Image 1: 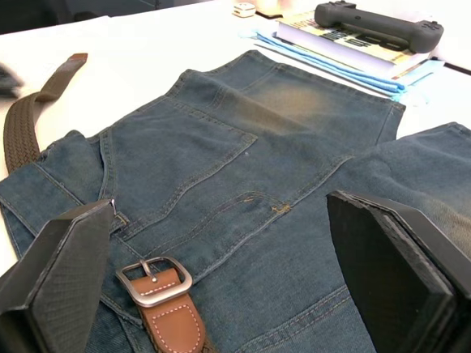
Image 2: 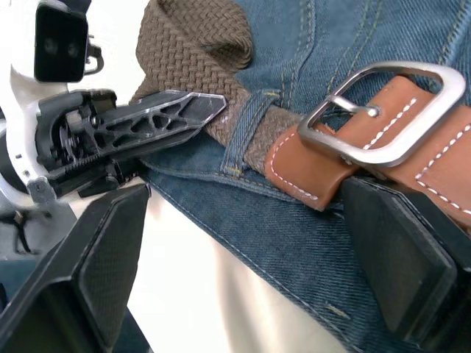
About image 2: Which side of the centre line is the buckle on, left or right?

right

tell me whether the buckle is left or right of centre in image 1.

left

